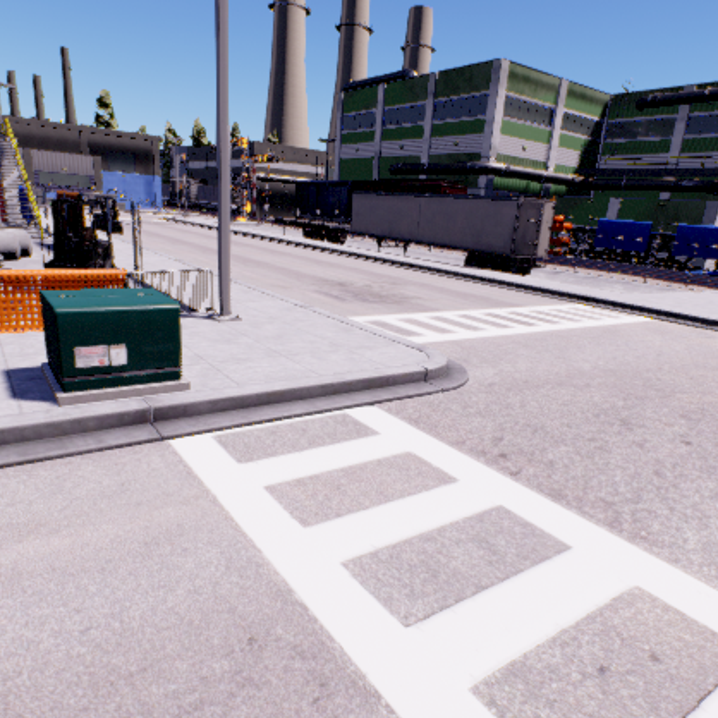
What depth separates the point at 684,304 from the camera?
19624 mm

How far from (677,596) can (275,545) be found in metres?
3.17

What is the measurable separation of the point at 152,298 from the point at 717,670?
6780mm

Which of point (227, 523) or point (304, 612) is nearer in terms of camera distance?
point (304, 612)

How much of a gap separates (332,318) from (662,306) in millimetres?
12694

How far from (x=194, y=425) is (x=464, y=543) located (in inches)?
140

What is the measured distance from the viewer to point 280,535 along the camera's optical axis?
180 inches

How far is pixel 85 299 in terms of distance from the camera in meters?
6.68

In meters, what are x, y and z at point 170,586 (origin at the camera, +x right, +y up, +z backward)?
(-1.33, -1.63, -3.86)

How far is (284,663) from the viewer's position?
3.24 meters

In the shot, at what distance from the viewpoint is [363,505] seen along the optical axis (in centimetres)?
511

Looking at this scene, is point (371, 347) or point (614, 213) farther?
point (614, 213)

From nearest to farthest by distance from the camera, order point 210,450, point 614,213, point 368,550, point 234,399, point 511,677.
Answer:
point 511,677, point 368,550, point 210,450, point 234,399, point 614,213

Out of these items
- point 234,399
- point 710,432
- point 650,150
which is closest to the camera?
point 234,399

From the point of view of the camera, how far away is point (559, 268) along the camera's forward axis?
1279 inches

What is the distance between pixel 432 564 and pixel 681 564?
2.16 m

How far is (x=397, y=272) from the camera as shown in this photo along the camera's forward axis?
85.0 ft

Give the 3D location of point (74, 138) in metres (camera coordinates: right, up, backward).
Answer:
(-40.33, 31.14, -81.76)

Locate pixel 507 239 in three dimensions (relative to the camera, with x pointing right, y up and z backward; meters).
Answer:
(7.41, 5.84, -27.44)

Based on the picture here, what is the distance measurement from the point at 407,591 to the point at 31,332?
328 inches

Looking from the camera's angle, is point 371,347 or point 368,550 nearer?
point 368,550

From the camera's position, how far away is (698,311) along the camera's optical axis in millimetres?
18096

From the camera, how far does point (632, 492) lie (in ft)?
18.7
